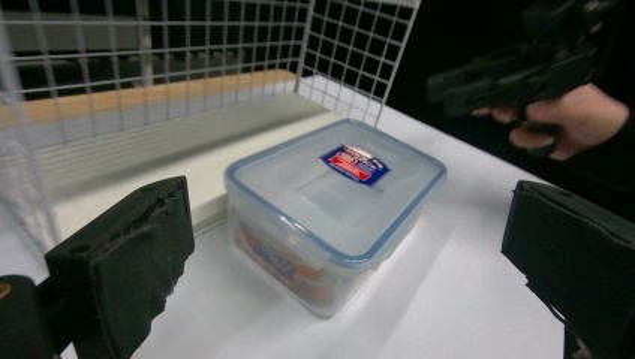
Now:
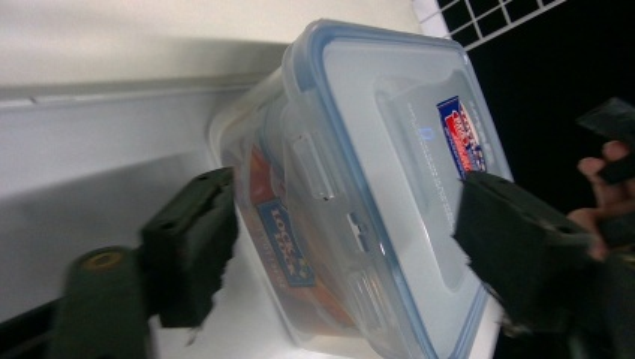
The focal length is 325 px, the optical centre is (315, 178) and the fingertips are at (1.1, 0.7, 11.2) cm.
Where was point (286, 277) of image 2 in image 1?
[287, 276]
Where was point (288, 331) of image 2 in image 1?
[314, 312]
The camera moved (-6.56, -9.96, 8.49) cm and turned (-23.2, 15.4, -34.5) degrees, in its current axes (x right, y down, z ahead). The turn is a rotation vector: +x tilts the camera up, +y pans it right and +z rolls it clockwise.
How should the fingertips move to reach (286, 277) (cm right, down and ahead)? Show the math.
Match in image 1: (287, 276)
Lens distortion: small
With the camera's turn undone = (287, 276) rotated by (23.2, -15.4, 34.5) degrees = (186, 89)
Disparity in y = 89 − 277 = -188 px
Pixels from centre = 89 − 178 = -89 px
Depth = (focal length × move down − pixels from centre × move ahead) / disparity = (325 × (-9.96) − (-89) × 8.49) / (-188) = (-3237 − (-755.61)) / (-188) = -2481.39 / (-188) = 13.2 cm
Right of the camera = (x − centre x) × depth / focal length = (286 − 315) × 13.2 / 325 = -1.2 cm
Down from the camera = (y − centre y) × depth / focal length = (277 − 178) × 13.2 / 325 = 4.0 cm
Offset = (right, down, depth) − fingertips = (-1.2, 4.0, 13.2) − (1.1, 0.7, 11.2) = (-2.3, 3.3, 2.0) cm
Between the fingers? no
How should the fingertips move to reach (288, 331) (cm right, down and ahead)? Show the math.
Match in image 1: (314, 312)
Lens distortion: small
With the camera's turn undone = (314, 312) rotated by (23.2, -15.4, 34.5) degrees = (194, 134)
Disparity in y = 134 − 331 = -197 px
Pixels from centre = 134 − 178 = -44 px
Depth = (focal length × move down − pixels from centre × move ahead) / disparity = (325 × (-9.96) − (-44) × 8.49) / (-197) = (-3237 − (-373.56)) / (-197) = -2863.44 / (-197) = 14.5 cm
Right of the camera = (x − centre x) × depth / focal length = (288 − 315) × 14.5 / 325 = -1.2 cm
Down from the camera = (y − centre y) × depth / focal length = (331 − 178) × 14.5 / 325 = 6.8 cm
Offset = (right, down, depth) − fingertips = (-1.2, 6.8, 14.5) − (1.1, 0.7, 11.2) = (-2.3, 6.1, 3.3) cm
Between the fingers? no
